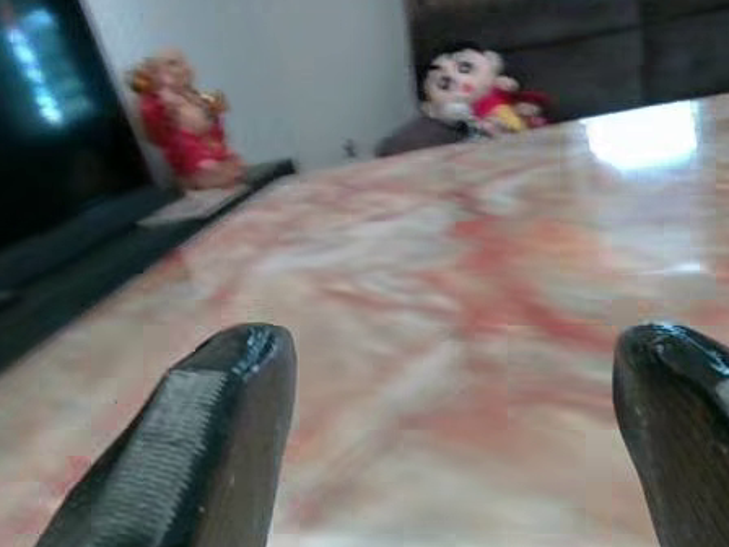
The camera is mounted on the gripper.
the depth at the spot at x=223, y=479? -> Along the camera's viewing axis, the spot at x=223, y=479 is 0.064 metres out.
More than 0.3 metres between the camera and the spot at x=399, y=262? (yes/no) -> yes
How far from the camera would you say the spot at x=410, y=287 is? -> From the lens, the spot at x=410, y=287 is about 0.503 metres away.
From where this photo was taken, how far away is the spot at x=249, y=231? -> The z-distance from the camera to the spot at x=249, y=231 is 0.802 metres.
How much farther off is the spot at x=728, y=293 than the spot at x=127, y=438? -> The camera's distance to the spot at x=728, y=293 is greater than its distance to the spot at x=127, y=438 by 0.302 metres.
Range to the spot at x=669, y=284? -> The range from the camera to the spot at x=669, y=284 is 0.397 metres.
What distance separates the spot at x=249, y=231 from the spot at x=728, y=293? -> The direct distance between the spot at x=249, y=231 and the spot at x=728, y=293 works out to 0.560 metres.
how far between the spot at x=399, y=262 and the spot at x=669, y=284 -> The distance separating the spot at x=399, y=262 and the spot at x=669, y=284 is roughly 0.230 metres.
